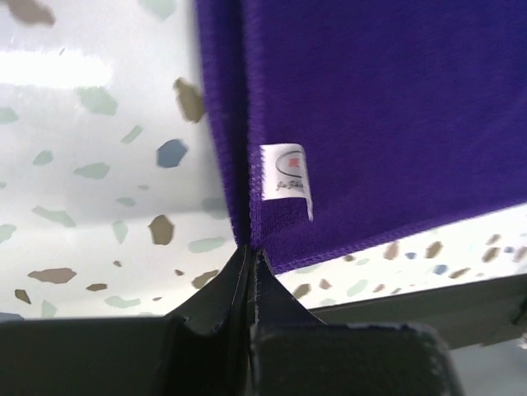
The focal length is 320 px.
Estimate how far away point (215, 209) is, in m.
0.17
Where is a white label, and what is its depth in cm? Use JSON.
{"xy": [284, 167], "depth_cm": 15.7}
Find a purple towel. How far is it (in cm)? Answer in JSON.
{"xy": [399, 95], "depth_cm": 15.6}
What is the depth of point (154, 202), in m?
0.16
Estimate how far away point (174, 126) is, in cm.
14.0
